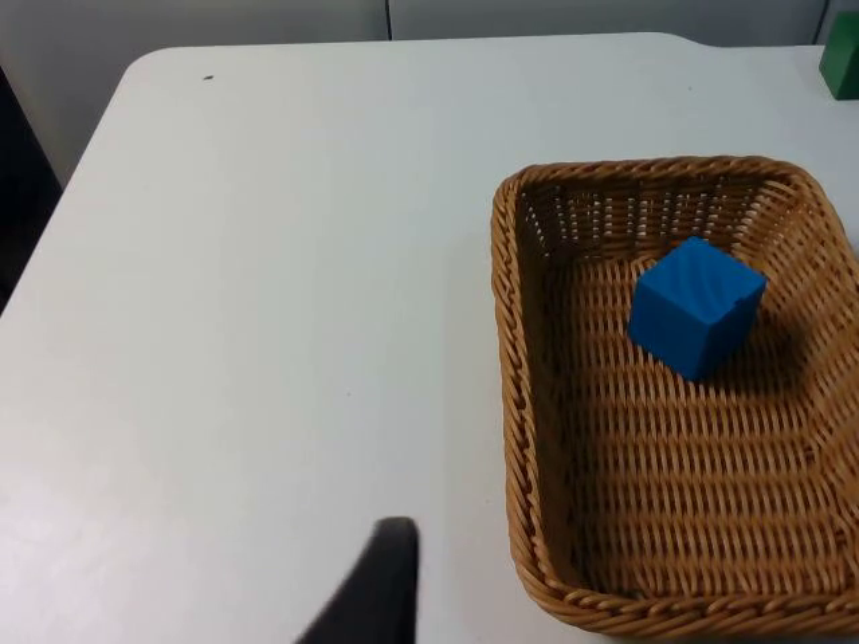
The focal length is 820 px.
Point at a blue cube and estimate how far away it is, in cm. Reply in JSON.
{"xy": [695, 301], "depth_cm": 44.6}
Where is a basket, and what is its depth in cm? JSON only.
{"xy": [678, 509], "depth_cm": 42.8}
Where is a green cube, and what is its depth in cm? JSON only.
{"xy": [839, 63], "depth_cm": 65.8}
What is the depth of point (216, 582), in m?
0.425
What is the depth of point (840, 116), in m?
0.653
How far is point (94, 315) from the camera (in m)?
0.557
